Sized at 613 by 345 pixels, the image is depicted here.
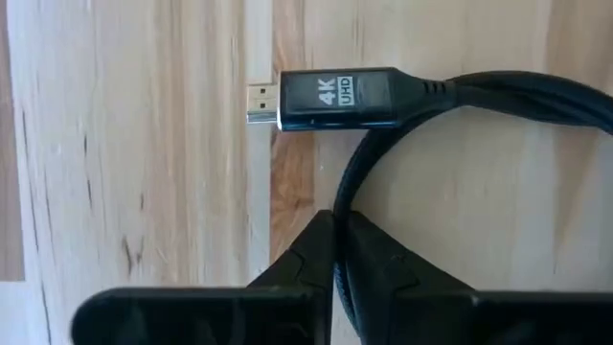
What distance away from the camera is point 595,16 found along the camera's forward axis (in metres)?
0.110

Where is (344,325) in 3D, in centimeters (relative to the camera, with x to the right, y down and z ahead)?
(1.3, 5.4, 11.2)

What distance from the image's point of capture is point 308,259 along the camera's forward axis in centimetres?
7.0

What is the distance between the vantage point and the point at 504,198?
0.368ft

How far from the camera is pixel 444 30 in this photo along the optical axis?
0.350 feet

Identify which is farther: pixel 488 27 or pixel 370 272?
pixel 488 27

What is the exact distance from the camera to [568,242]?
0.115 m

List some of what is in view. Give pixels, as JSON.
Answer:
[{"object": "black cable", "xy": [450, 105]}]

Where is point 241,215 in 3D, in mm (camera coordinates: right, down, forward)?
(-23, 14, 108)

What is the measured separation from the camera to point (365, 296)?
0.241ft

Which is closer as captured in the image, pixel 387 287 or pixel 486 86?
pixel 387 287

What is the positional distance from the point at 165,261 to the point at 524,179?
132 millimetres

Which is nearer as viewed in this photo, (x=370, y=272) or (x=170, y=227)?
(x=370, y=272)

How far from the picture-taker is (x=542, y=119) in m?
0.104

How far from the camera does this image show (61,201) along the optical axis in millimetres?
104

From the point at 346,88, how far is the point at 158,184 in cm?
7.0

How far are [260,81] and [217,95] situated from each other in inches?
0.59

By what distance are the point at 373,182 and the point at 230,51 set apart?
66 mm
